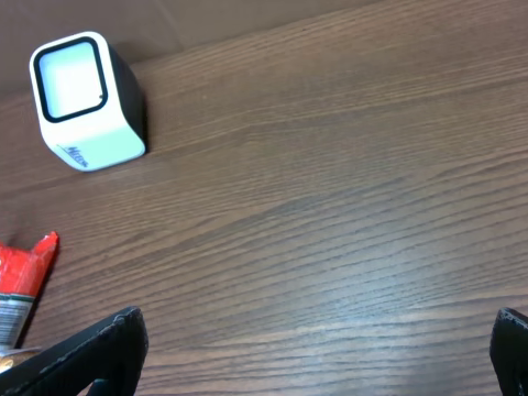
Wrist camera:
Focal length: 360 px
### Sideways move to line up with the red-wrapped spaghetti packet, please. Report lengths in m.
0.293 left

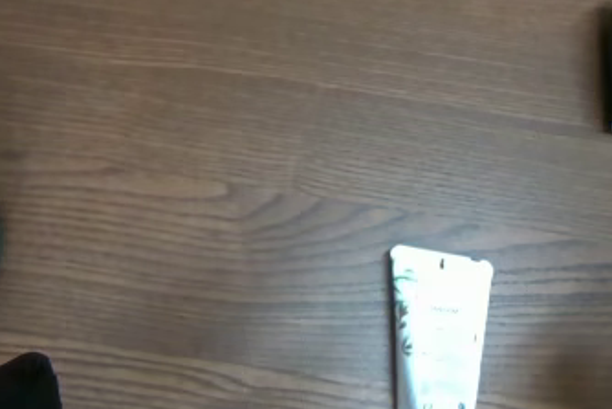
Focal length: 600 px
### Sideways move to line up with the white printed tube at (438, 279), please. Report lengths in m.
0.054 right

